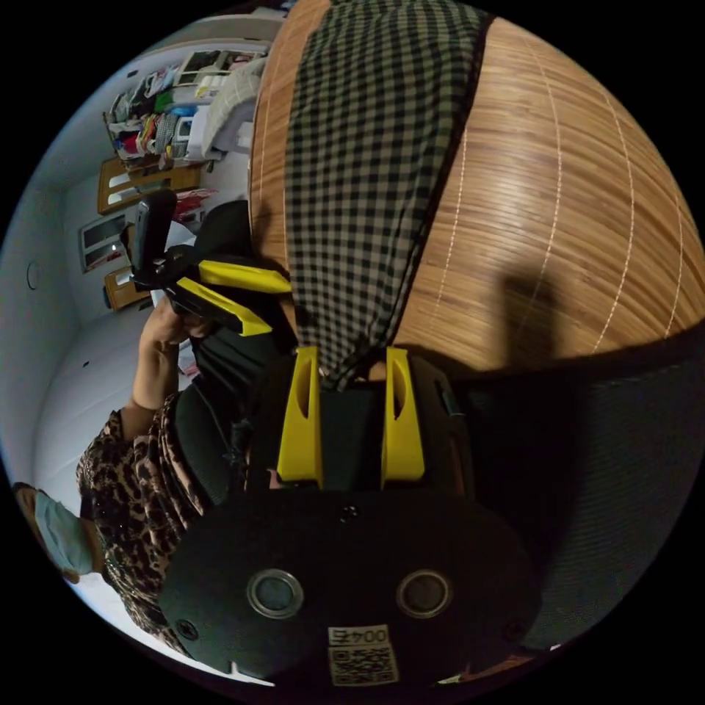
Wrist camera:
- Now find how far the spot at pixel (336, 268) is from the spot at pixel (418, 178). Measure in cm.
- 11.5 centimeters
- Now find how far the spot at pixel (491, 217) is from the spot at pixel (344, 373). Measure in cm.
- 19.6 centimeters
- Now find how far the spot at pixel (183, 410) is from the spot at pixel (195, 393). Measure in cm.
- 3.2 centimeters
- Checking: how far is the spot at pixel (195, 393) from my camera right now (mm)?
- 249 millimeters
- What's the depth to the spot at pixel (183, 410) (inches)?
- 9.0 inches
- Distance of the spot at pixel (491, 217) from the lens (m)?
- 0.092 meters
